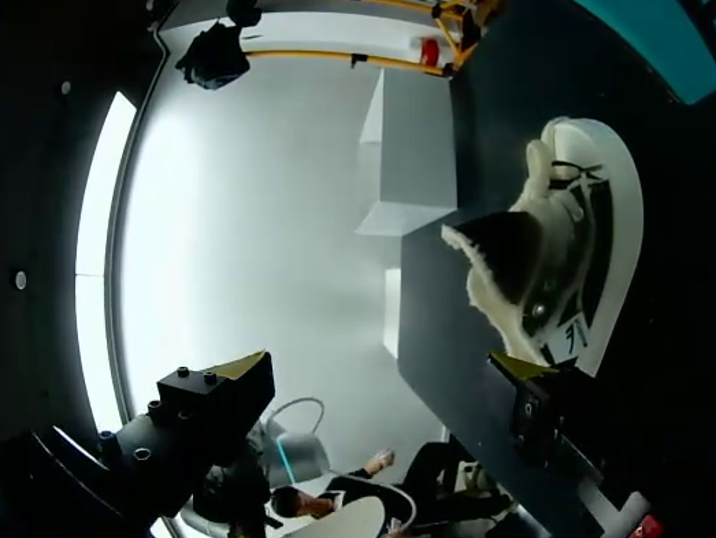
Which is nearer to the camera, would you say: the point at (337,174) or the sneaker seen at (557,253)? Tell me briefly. The sneaker seen at (557,253), it seems.
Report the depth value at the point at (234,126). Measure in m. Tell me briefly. Around 1.62 m.
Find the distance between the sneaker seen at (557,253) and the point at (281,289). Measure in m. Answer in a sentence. It comes to 1.57 m.
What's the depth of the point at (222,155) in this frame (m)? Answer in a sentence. The depth is 1.61 m.
